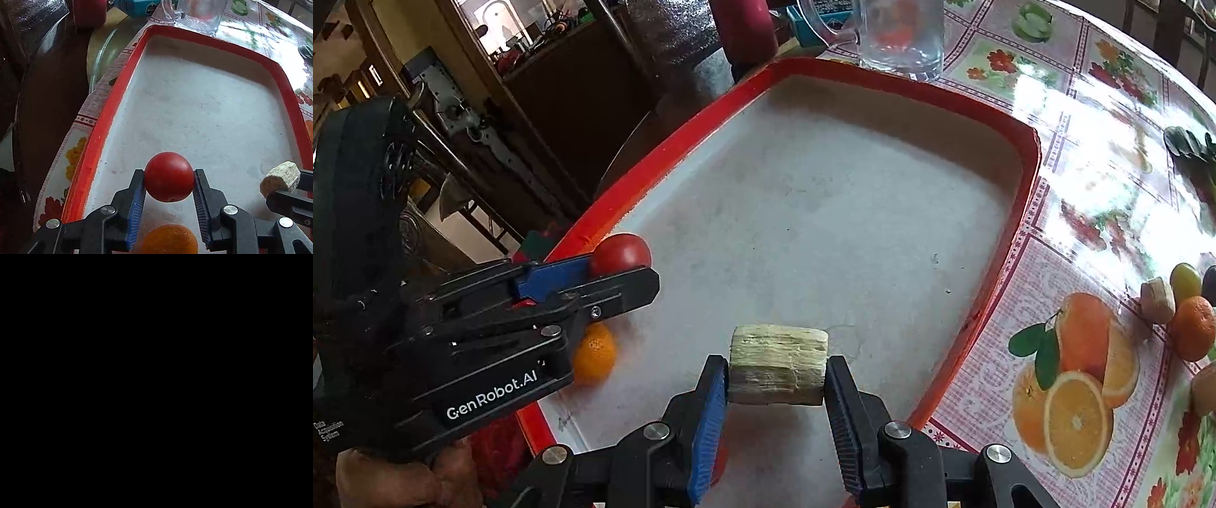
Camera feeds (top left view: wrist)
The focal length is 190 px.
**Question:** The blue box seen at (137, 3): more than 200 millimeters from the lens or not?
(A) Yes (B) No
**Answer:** A

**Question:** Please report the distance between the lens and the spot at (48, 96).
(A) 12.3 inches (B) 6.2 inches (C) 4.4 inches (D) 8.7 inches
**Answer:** D

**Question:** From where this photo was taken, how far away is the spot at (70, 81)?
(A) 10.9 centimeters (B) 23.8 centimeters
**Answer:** B

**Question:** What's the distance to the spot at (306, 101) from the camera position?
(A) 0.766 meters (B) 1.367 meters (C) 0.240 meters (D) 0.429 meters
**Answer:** C

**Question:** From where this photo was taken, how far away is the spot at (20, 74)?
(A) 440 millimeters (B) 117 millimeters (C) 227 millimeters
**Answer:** A

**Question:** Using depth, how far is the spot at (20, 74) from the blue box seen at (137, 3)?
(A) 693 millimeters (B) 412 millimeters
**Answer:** B

